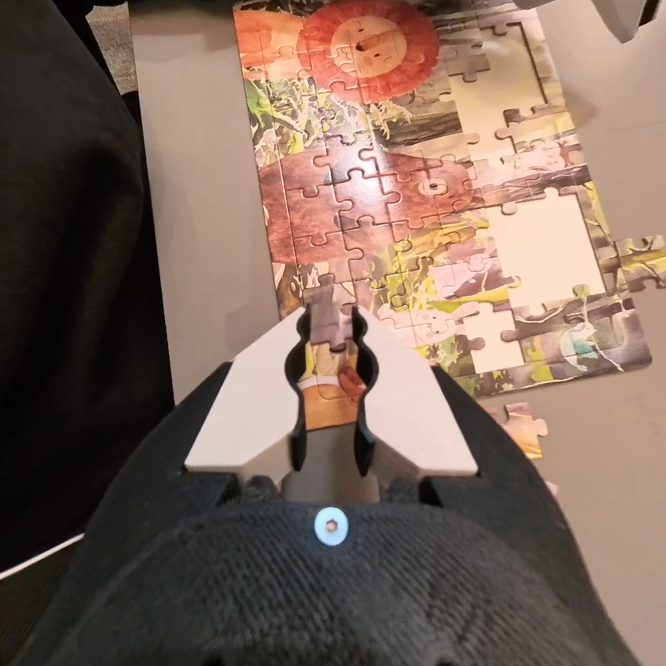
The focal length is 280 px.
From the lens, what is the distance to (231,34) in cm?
20.0

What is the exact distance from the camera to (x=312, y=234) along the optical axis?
7.07 inches

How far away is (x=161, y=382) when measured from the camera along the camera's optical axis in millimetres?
171

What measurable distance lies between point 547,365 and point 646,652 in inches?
6.10

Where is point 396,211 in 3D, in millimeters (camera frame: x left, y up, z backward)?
(-42, 79, -182)

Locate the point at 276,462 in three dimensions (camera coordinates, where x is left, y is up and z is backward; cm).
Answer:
(1.4, -3.2, -6.8)

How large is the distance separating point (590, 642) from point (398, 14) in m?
0.321

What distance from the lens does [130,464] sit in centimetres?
6.3

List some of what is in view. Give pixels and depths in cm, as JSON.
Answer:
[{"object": "lion", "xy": [367, 47], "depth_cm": 19.9}]

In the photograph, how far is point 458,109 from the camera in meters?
0.193

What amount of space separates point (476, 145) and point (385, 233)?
0.090 metres

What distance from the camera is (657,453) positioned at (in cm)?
16.2

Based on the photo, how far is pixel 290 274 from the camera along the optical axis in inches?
6.93

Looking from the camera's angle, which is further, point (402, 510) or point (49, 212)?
point (49, 212)

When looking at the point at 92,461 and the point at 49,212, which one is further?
the point at 92,461

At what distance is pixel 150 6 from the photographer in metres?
0.203

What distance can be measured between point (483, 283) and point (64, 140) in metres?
0.232

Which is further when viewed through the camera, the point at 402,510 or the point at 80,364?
the point at 80,364
